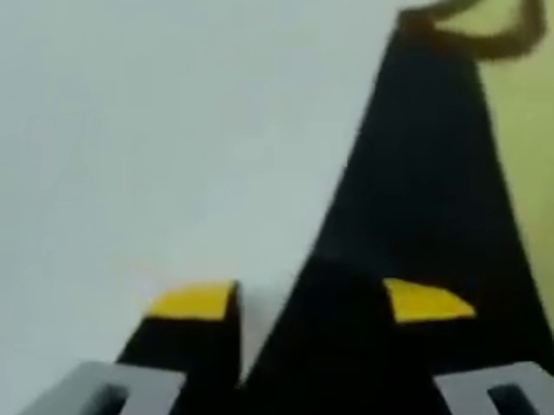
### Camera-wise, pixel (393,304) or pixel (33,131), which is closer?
Pixel (393,304)

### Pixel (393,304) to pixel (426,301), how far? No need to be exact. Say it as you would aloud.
Ten millimetres

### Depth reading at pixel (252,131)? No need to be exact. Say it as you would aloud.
One hundred sixty-nine millimetres

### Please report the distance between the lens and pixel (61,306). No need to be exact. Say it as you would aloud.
One hundred forty-six millimetres

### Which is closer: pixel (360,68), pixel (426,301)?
Pixel (426,301)

